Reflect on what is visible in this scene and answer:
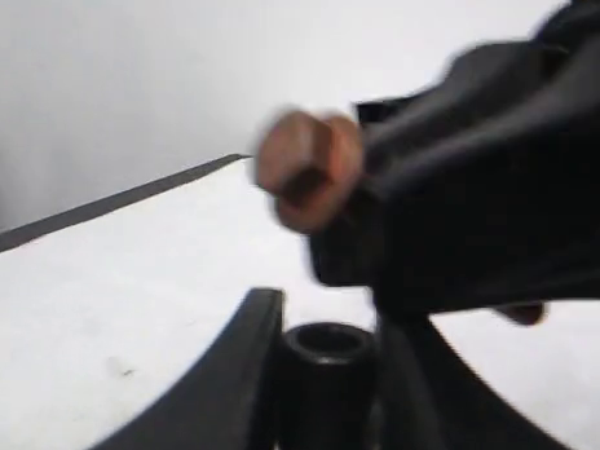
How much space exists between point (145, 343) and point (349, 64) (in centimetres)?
44.2

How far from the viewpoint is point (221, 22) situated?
2.569 feet

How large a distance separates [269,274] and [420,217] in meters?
0.423

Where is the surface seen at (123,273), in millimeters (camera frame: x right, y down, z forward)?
(-143, 39, 530)

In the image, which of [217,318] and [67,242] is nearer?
[217,318]

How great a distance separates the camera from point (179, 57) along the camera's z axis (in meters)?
0.817

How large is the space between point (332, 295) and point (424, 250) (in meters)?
0.390

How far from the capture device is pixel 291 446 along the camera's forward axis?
10.7cm

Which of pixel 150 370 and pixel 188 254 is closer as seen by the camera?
pixel 150 370

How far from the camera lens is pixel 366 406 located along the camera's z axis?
105mm

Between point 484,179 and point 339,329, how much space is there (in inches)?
1.40

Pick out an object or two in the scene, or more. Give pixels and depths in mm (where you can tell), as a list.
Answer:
- copper bolt (310,168)
- upright black sleeve (325,393): 102 mm

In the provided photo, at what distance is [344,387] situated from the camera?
102 millimetres

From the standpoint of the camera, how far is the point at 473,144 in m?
0.104

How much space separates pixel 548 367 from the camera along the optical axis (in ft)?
1.344

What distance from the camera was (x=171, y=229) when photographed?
23.78 inches

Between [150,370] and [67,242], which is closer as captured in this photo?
[150,370]

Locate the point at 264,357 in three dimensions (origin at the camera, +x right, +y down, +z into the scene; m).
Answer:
(-0.005, 0.019, 0.094)
